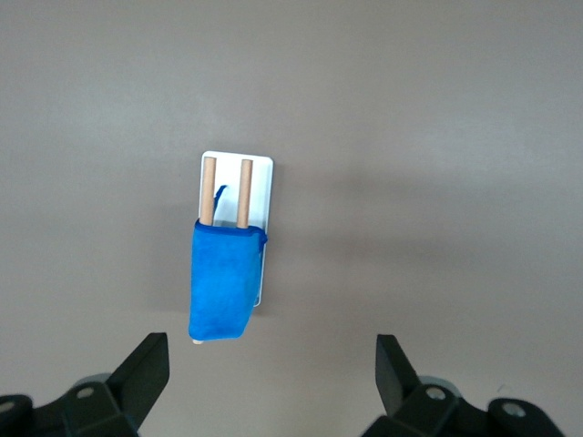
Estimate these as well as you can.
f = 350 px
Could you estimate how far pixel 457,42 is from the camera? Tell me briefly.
The z-distance from the camera to pixel 457,42 is 52.3 cm.

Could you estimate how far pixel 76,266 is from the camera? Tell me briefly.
The z-distance from the camera to pixel 76,266 is 56.7 cm.

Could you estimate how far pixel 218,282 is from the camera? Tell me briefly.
The z-distance from the camera to pixel 218,282 is 44.6 cm.

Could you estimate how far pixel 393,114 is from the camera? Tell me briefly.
The z-distance from the camera to pixel 393,114 is 54.0 cm.

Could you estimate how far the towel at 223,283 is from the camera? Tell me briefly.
The z-distance from the camera to the towel at 223,283 is 45.0 cm.

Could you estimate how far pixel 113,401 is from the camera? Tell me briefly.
The z-distance from the camera to pixel 113,401 is 10.2 cm.

